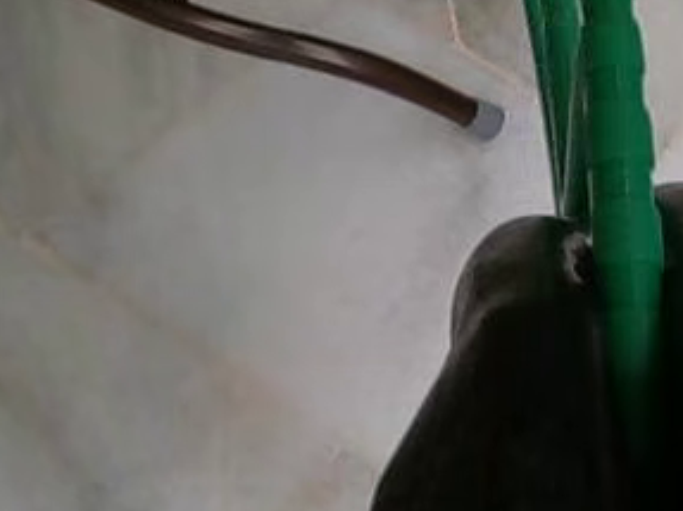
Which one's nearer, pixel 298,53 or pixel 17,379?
pixel 298,53
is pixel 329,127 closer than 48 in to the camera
yes
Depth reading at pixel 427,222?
26.7 in
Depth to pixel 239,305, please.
27.1 in
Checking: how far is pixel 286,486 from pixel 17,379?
8.0 in
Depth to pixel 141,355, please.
27.3 in
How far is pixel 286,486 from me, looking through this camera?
25.8 in
